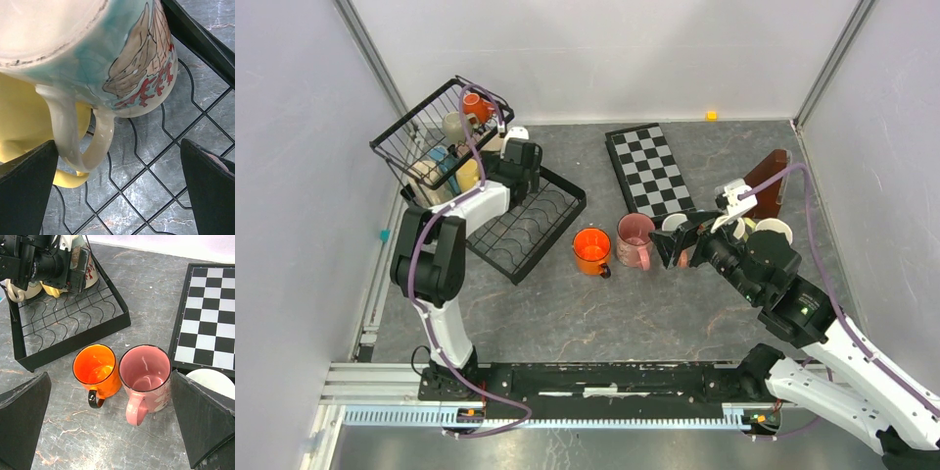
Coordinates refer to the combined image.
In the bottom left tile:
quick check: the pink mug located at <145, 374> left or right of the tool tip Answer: right
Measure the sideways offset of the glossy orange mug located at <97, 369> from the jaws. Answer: 3.1 centimeters left
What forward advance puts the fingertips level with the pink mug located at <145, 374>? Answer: 16.2 centimeters
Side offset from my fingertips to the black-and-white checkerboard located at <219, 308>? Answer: 23.8 centimeters right
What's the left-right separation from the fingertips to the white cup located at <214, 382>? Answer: 16.2 centimeters right
